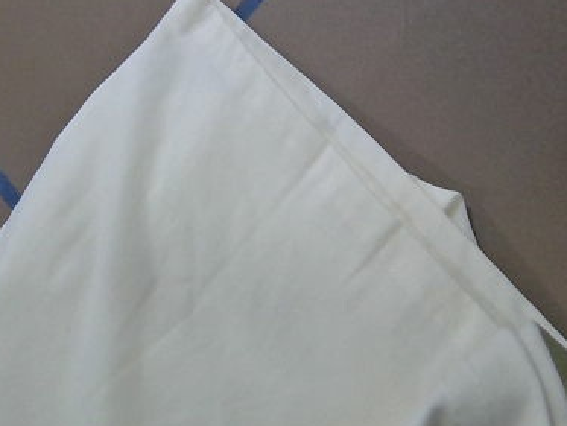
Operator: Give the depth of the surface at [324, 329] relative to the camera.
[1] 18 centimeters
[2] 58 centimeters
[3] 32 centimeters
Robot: [3] 32 centimeters
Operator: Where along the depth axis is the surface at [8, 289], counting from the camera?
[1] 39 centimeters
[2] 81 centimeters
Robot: [1] 39 centimeters
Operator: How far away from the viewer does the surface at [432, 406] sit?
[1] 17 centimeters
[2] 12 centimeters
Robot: [1] 17 centimeters
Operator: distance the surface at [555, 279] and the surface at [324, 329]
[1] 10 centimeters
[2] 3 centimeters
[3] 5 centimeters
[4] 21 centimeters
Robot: [1] 10 centimeters
